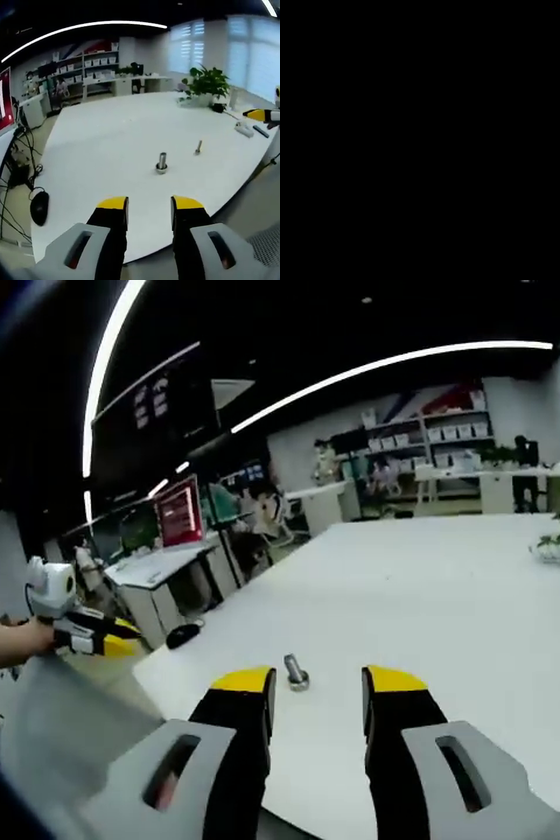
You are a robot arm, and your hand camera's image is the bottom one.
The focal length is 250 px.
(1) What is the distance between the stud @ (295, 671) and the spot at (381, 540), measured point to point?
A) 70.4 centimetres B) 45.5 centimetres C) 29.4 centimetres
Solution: A) 70.4 centimetres
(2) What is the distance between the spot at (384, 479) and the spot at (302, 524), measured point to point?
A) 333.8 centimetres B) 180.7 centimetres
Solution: B) 180.7 centimetres
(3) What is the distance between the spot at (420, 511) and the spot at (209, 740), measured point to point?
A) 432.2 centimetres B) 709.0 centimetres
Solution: A) 432.2 centimetres
